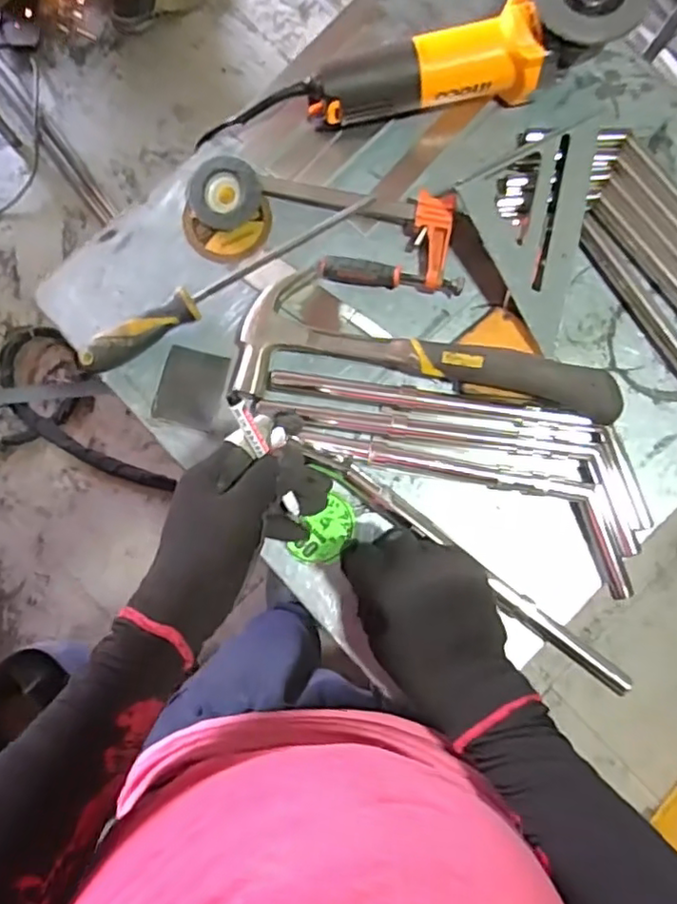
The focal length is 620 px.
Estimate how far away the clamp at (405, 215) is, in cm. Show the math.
Edge pixels: (263, 192), (455, 210)
Physical size across the line of sight: about 17.7 cm
Apparent size = sqrt((455 - 263)^2 + (210 - 192)^2) = 193 px
Distance = focal length * physical size / apparent size = 620 * 17.7 / 193 = 56.9 cm
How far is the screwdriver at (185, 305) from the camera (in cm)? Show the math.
Edge pixels: (79, 363), (370, 204)
Physical size across the line of sight: about 30.1 cm
Apparent size = sqrt((370 - 79)^2 + (363 - 204)^2) = 332 px
Distance = focal length * physical size / apparent size = 620 * 30.1 / 332 = 56.2 cm
